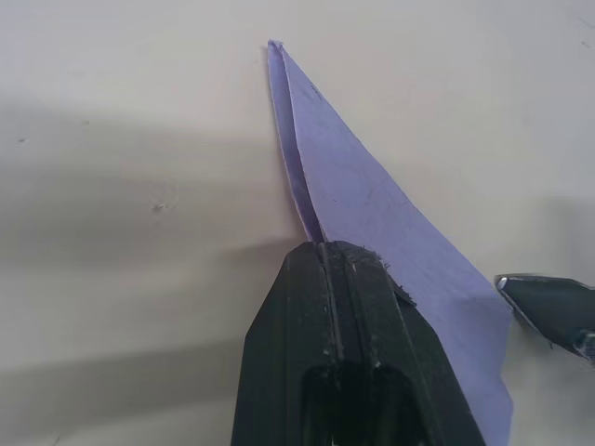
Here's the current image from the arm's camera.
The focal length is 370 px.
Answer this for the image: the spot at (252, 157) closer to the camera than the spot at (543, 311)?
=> yes
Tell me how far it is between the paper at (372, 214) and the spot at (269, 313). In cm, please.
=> 5.9 cm
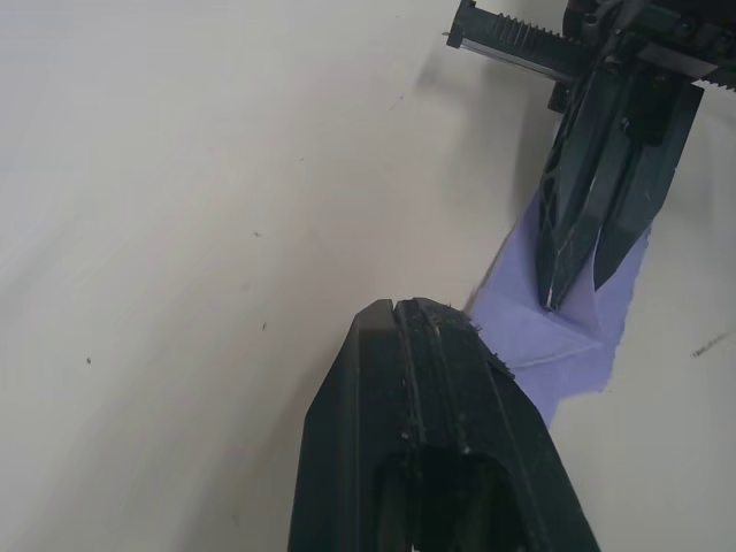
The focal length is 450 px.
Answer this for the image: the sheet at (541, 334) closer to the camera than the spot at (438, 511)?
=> no
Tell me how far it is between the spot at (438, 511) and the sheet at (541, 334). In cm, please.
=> 7.9 cm
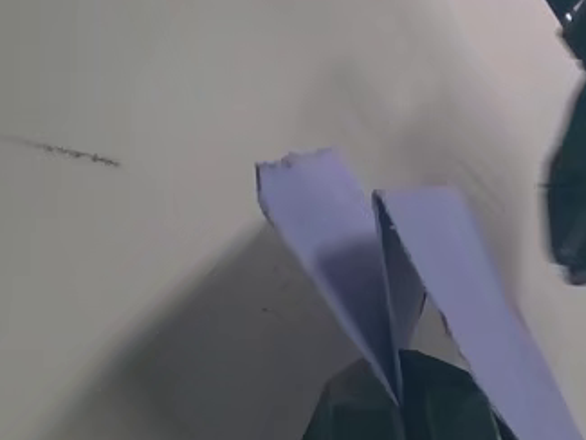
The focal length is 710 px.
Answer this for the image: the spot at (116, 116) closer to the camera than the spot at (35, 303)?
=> no
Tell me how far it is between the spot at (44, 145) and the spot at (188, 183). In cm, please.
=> 2.7 cm
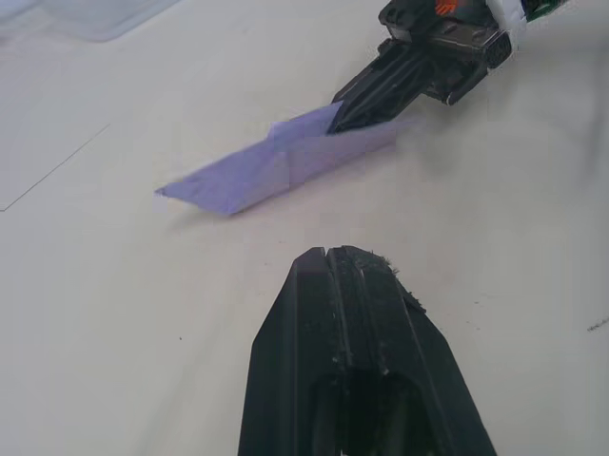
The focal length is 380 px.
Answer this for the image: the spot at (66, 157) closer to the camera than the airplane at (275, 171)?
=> no
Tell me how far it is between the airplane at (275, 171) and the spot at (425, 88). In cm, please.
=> 9.3 cm
